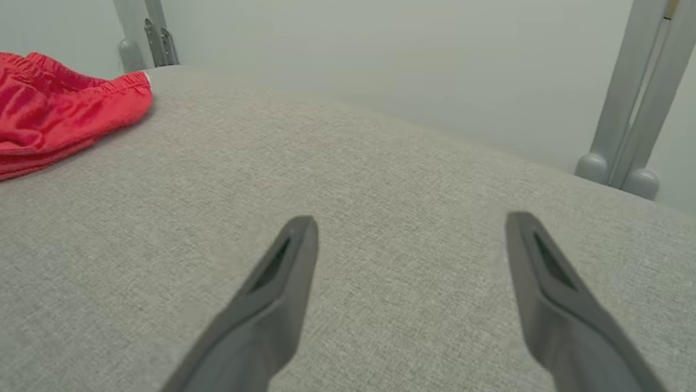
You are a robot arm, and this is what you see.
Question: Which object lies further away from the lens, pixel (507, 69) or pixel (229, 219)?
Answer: pixel (507, 69)

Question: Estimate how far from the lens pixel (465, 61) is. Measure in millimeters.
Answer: approx. 673 millimeters

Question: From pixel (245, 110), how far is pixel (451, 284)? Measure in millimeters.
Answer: approx. 287 millimeters

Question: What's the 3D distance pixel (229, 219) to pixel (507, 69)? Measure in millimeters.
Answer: approx. 478 millimeters

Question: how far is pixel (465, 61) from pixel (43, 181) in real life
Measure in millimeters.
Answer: approx. 533 millimeters

